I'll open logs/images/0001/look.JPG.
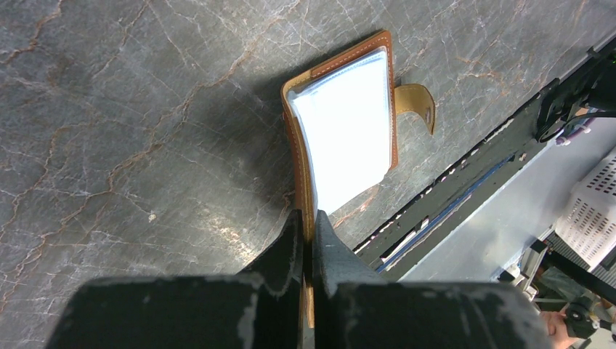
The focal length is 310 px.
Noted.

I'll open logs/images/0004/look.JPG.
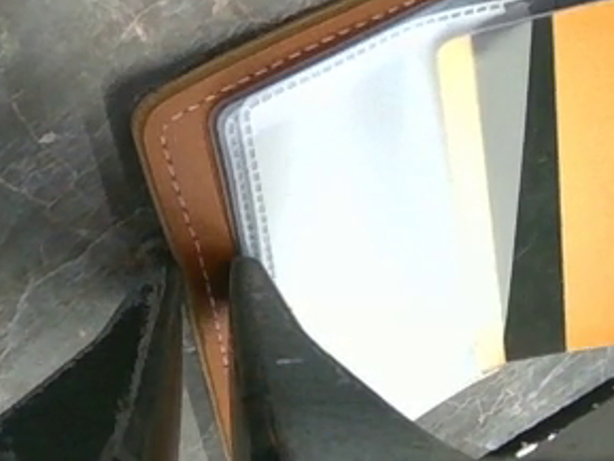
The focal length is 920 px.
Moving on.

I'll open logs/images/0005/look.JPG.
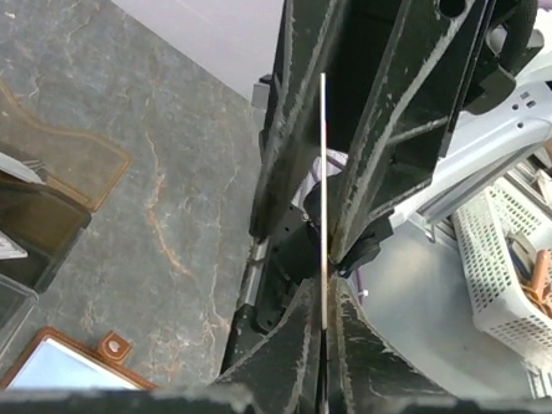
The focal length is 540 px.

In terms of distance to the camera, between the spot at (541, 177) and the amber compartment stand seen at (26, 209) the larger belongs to the spot at (541, 177).
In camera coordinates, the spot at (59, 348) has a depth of 397 millimetres.
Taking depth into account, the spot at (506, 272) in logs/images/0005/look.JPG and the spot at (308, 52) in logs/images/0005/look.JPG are 702 millimetres apart.
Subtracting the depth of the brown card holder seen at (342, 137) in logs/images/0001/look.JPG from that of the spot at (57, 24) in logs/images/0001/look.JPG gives -87 millimetres.
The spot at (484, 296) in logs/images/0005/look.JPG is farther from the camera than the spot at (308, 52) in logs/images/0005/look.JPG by 634 millimetres.
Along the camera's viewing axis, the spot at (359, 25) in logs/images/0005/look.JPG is 172 millimetres out.
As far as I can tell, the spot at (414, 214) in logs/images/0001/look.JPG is 324 millimetres from the camera.
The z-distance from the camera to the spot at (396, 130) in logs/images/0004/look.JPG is 150 millimetres.
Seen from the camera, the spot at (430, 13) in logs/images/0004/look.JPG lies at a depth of 140 millimetres.
